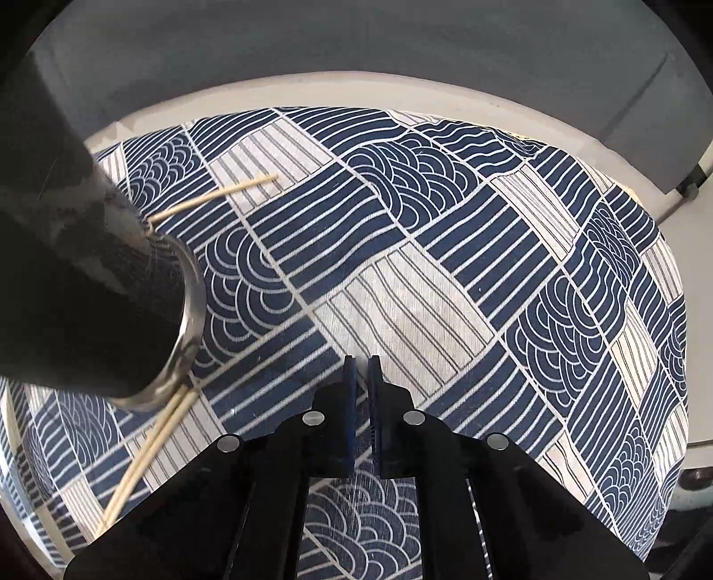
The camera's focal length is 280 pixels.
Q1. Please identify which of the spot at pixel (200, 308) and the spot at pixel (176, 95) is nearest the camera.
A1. the spot at pixel (200, 308)

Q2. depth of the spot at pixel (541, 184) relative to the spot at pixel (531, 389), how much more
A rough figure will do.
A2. 2 in

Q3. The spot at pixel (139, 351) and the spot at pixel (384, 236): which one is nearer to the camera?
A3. the spot at pixel (139, 351)

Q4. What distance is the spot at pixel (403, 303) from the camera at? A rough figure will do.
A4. 6 in

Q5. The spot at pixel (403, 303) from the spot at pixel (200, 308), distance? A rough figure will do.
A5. 4 in

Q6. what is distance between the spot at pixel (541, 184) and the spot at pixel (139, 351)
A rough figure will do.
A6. 12 in

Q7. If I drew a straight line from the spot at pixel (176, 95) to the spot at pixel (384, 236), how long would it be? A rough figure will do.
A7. 13 in

